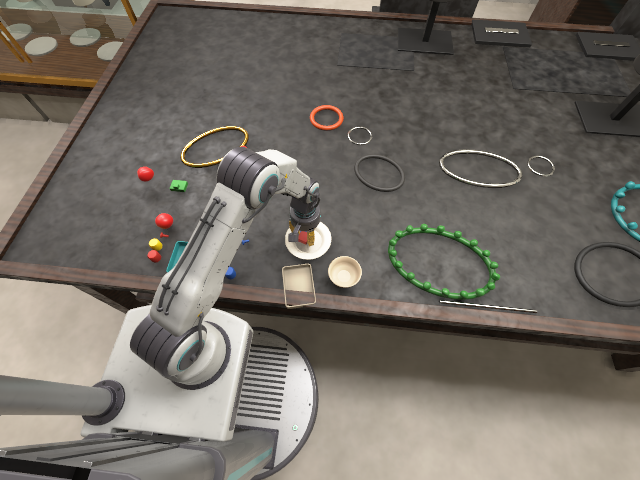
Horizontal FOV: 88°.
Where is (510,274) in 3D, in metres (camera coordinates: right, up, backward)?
(0.595, -0.108, -1.031)

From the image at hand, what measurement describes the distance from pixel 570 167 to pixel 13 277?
1969mm

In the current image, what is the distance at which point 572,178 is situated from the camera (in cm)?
121.0

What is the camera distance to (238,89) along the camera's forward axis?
1.434 meters

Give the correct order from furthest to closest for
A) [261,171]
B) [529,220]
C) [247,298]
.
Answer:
1. [529,220]
2. [247,298]
3. [261,171]

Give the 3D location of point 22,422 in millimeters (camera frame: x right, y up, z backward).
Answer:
(-1351, -829, -1500)

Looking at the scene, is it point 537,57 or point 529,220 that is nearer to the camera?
point 529,220

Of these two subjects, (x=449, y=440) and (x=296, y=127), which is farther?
(x=449, y=440)

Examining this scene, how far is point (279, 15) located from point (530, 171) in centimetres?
142.5

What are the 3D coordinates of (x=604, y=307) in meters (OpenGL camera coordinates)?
(0.846, -0.201, -0.982)

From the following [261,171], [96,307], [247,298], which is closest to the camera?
[261,171]

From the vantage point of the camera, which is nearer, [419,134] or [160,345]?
[160,345]

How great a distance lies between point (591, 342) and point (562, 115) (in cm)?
98.7

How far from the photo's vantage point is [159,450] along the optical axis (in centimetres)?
52.5

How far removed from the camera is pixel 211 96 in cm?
141.2

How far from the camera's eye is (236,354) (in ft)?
2.518

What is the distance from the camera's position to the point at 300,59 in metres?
1.534

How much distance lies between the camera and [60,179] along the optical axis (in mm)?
1200

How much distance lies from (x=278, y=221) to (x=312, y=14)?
4.096 ft

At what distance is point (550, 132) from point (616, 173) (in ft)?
0.894

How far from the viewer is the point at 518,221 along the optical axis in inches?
44.17

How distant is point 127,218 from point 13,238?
1.172 ft

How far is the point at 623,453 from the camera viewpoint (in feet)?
4.760
